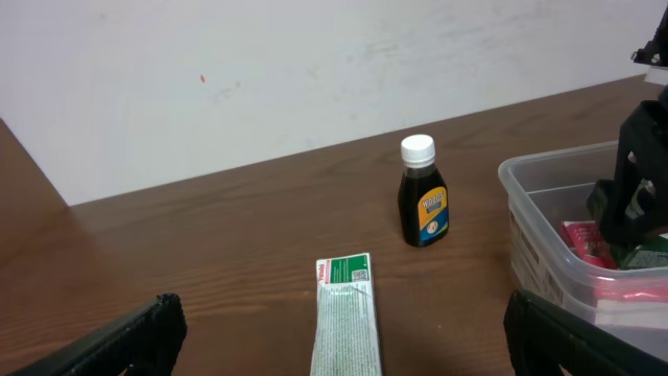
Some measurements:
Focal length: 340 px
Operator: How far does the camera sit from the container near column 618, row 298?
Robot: 6.6 in.
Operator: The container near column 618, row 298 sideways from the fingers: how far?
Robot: 5.6 in right.
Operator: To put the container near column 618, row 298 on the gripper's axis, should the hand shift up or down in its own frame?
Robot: Down.
